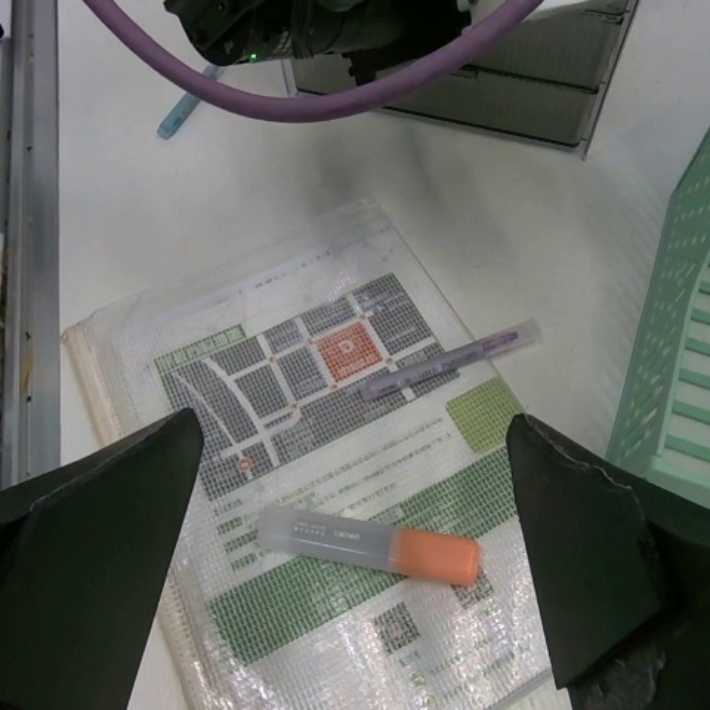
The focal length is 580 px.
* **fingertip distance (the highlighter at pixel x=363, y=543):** 17.5 centimeters.
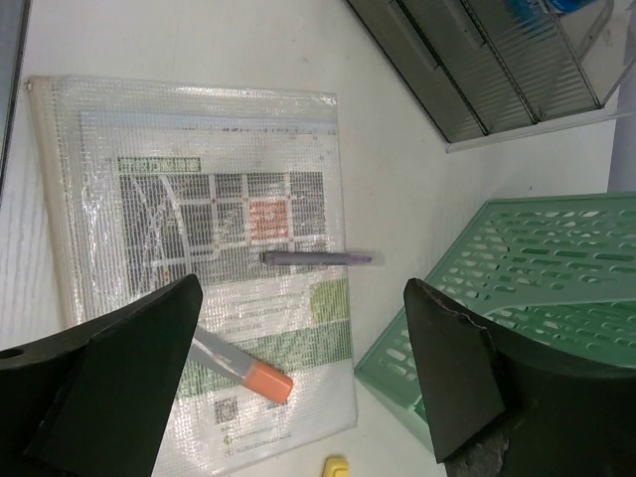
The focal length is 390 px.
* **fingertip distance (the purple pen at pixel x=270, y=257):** 19.2 centimeters.
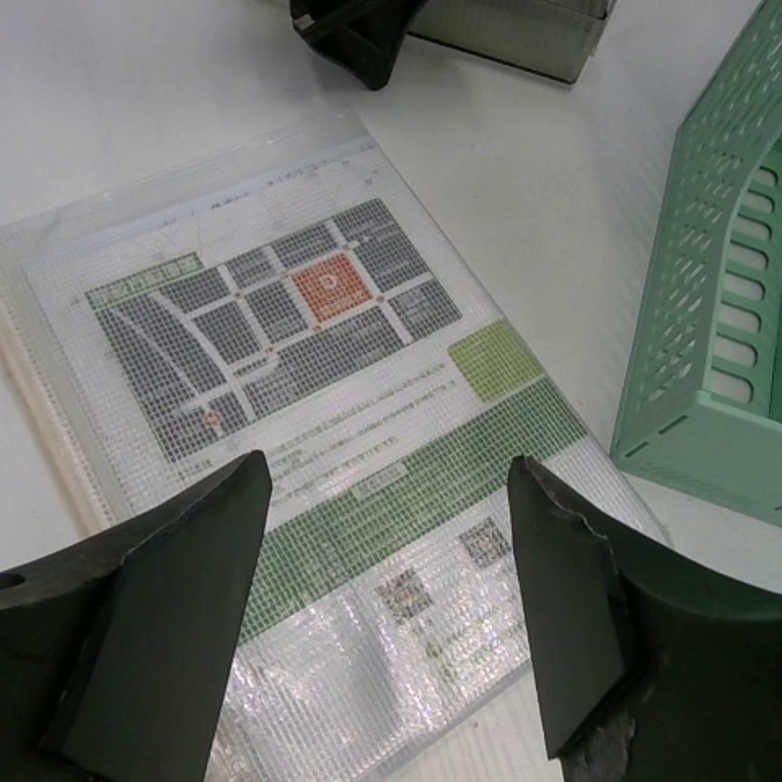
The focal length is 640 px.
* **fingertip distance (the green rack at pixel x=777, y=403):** 28.5 centimeters.
